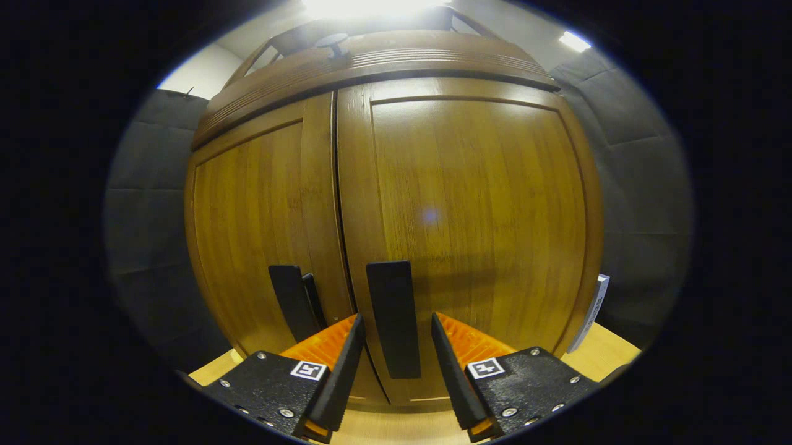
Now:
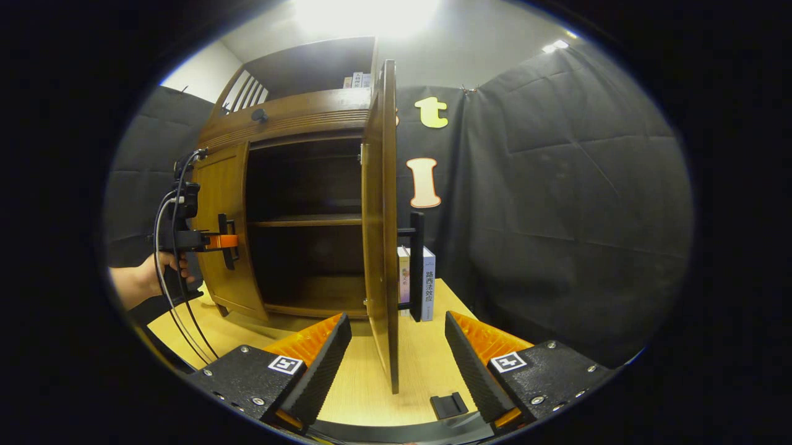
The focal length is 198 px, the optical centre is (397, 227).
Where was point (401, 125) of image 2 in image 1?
hidden
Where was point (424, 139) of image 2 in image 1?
hidden
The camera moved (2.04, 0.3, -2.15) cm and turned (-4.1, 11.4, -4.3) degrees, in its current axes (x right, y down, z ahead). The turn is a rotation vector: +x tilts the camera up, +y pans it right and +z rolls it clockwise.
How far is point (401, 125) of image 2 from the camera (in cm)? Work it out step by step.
In image 1: hidden, so can't triangulate
Estimated depth ≈ 108.2 cm
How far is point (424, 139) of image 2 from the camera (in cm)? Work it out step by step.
In image 1: hidden, so can't triangulate
Estimated depth ≈ 108.8 cm
